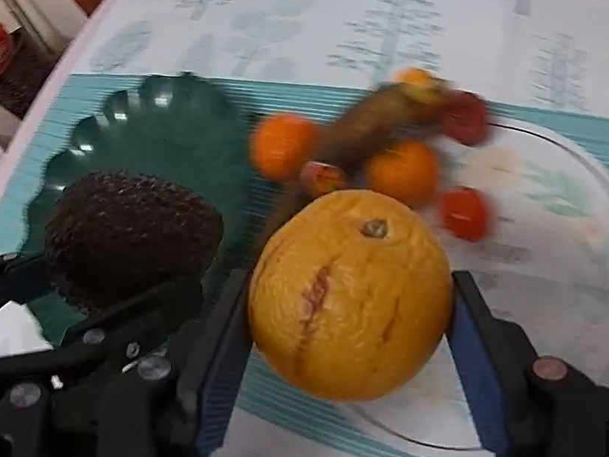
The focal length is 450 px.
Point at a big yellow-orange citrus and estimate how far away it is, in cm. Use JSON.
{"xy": [350, 294], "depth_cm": 9.7}
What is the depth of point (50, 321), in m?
0.28
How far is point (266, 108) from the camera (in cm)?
34.5
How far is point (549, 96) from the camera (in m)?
0.28
